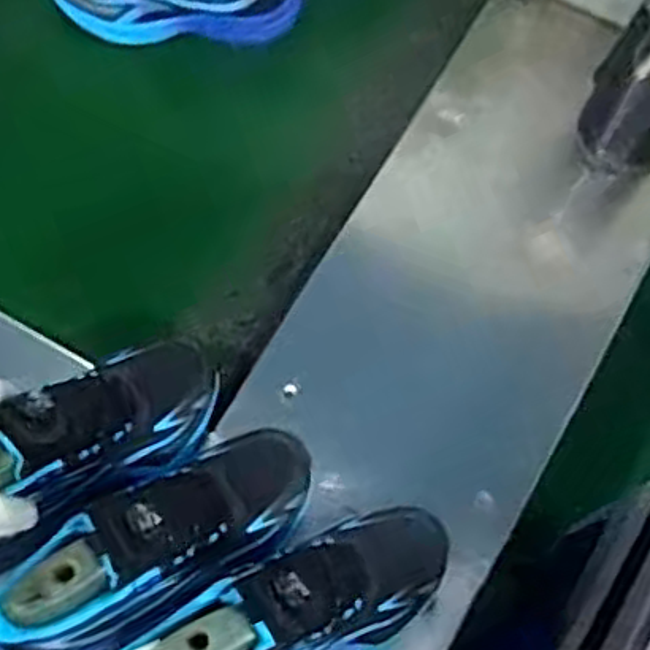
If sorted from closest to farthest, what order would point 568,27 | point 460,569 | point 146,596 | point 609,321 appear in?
point 146,596 < point 460,569 < point 609,321 < point 568,27

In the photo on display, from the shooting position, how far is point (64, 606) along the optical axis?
59.9 cm

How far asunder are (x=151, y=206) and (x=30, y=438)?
329mm

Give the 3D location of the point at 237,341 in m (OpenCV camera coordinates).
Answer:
(-0.076, 0.015, 0.828)

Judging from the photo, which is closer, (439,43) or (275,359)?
(275,359)

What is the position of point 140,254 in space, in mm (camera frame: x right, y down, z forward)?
(-166, -63, 866)

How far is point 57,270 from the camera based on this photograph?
33.54 inches

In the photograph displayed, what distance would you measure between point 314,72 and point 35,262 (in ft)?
1.040

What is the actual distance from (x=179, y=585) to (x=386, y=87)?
0.494 meters

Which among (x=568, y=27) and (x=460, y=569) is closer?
(x=460, y=569)

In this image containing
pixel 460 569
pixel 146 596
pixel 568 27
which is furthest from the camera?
pixel 568 27

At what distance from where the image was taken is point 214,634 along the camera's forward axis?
1.949ft

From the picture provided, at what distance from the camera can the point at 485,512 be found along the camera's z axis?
0.772 metres

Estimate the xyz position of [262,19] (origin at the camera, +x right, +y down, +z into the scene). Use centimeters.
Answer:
(-6.1, -28.4, 93.7)

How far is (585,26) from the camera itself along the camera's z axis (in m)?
0.946

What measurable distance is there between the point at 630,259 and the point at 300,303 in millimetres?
296

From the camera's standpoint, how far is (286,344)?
0.817 meters

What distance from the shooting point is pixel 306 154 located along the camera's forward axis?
90.5cm

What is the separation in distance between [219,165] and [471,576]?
1.424 ft

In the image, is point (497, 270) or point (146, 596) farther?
point (497, 270)

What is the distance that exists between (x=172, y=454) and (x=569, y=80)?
0.506m

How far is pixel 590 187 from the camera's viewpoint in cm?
98.1

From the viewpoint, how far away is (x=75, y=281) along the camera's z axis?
84.8 centimetres
